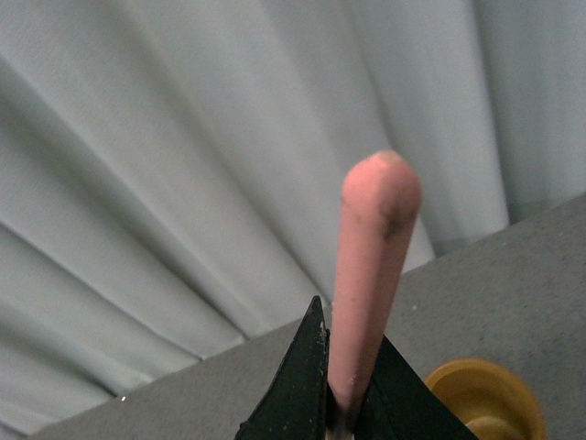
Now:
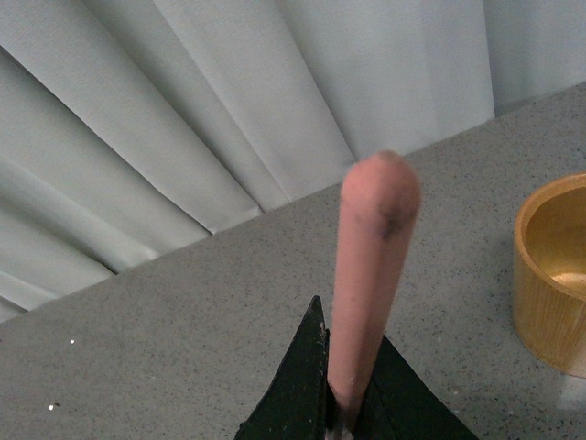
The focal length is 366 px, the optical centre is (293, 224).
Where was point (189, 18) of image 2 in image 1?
[178, 219]
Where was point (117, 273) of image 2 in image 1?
[116, 396]
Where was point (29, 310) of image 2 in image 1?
[29, 434]
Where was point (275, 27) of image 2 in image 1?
[245, 215]
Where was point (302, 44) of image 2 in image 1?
[269, 217]
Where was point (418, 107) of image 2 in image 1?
hidden
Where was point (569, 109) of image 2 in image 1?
[490, 254]
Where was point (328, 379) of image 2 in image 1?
on the gripper
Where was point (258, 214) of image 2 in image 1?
[243, 341]
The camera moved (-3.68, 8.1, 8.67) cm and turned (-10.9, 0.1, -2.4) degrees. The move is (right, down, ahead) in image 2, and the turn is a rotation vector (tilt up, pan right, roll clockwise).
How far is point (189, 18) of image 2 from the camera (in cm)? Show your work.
Match in image 1: (178, 219)
Lens distortion: small
With the camera's turn undone = (178, 219) rotated by (10.9, -0.1, 2.4) degrees = (177, 143)
Disparity in y = 143 - 18 = 125 px
Pixels from centre = 143 - 224 = -81 px
Depth = (focal length * move down - pixels from centre * move ahead) / disparity = (366 * 8.1 - (-81) * 8.67) / 125 = (2964.6 - (-702.27)) / 125 = 3666.87 / 125 = 29.3 cm
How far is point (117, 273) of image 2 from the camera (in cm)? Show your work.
Match in image 1: (116, 396)
Lens distortion: small
With the camera's turn undone = (116, 396) rotated by (10.9, -0.1, 2.4) degrees = (121, 310)
Disparity in y = 310 - 273 = 37 px
Pixels from centre = 310 - 224 = 86 px
Depth = (focal length * move down - pixels from centre * move ahead) / disparity = (366 * 8.1 - 86 * 8.67) / 37 = (2964.6 - 745.62) / 37 = 2218.98 / 37 = 60.0 cm
